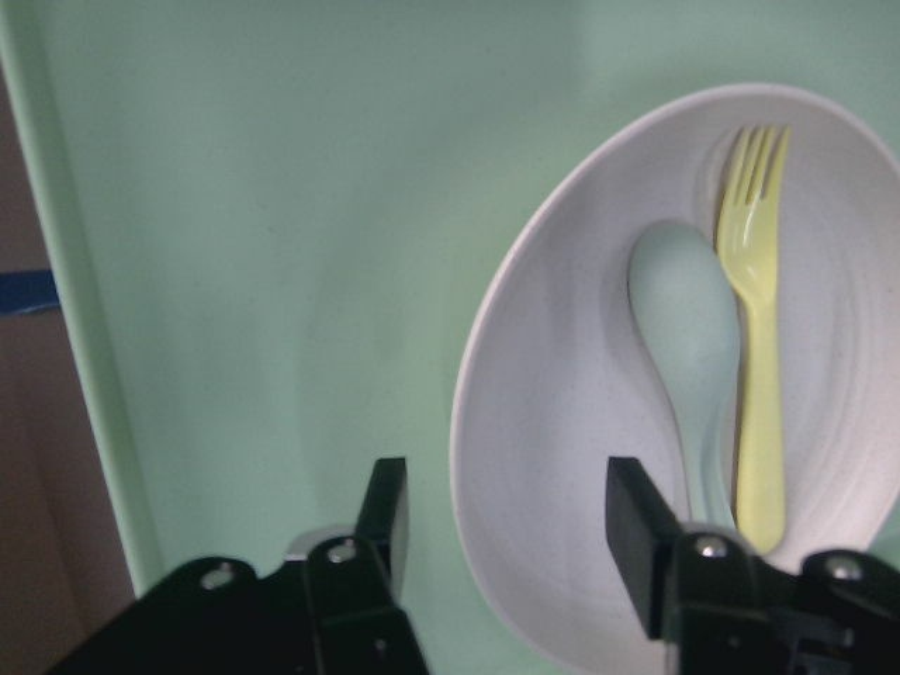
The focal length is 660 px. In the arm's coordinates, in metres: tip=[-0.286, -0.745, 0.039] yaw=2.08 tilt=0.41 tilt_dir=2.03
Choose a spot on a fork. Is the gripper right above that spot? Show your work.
Fork: at (748, 217)
Going straight down, the gripper lands at: (465, 453)
Error right in the image ≈ 0.101 m
Error up in the image ≈ 0.063 m
Image right, in the arm's axes = (cos(yaw), sin(yaw)) = (cos(2.08), sin(2.08)) = (-0.487, 0.873)
Image up, in the arm's axes = (-sin(yaw), cos(yaw)) = (-0.873, -0.487)
Move = error right × image right + error up × image up = 0.101 × (-0.487, 0.873) + 0.063 × (-0.873, -0.487) = (-0.104, 0.057) m
New position = tip + move = (-0.286, -0.745) + (-0.104, 0.057) = (-0.390, -0.688) m
Length of the move = √((-0.104)² + 0.057²) = 0.119 m
Lined up (within 0.02 m)? 0.119 ≥ 0.02, so no
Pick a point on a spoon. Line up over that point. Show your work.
Spoon: at (679, 291)
Going straight down, the gripper lands at: (465, 453)
Error right in the image ≈ 0.069 m
Error up in the image ≈ 0.042 m
Image right, in the arm's axes = (cos(yaw), sin(yaw)) = (cos(2.08), sin(2.08)) = (-0.487, 0.873)
Image up, in the arm's axes = (-sin(yaw), cos(yaw)) = (-0.873, -0.487)
Move = error right × image right + error up × image up = 0.069 × (-0.487, 0.873) + 0.042 × (-0.873, -0.487) = (-0.070, 0.040) m
New position = tip + move = (-0.286, -0.745) + (-0.070, 0.040) = (-0.356, -0.705) m
Length of the move = √((-0.070)² + 0.040²) = 0.081 m
Lined up before the move (within 0.02 m)? 0.081 ≥ 0.02, so no
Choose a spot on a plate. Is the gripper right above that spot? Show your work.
Plate: at (560, 393)
Going straight down, the gripper lands at: (465, 453)
Error right in the image ≈ 0.034 m
Error up in the image ≈ 0.012 m
Image right, in the arm's axes = (cos(yaw), sin(yaw)) = (cos(2.08), sin(2.08)) = (-0.487, 0.873)
Image up, in the arm's axes = (-sin(yaw), cos(yaw)) = (-0.873, -0.487)
Move = error right × image right + error up × image up = 0.034 × (-0.487, 0.873) + 0.012 × (-0.873, -0.487) = (-0.027, 0.024) m
New position = tip + move = (-0.286, -0.745) + (-0.027, 0.024) = (-0.313, -0.721) m
Length of the move = √((-0.027)² + 0.024²) = 0.036 m
Lined up (within 0.02 m)? 0.036 ≥ 0.02, so no
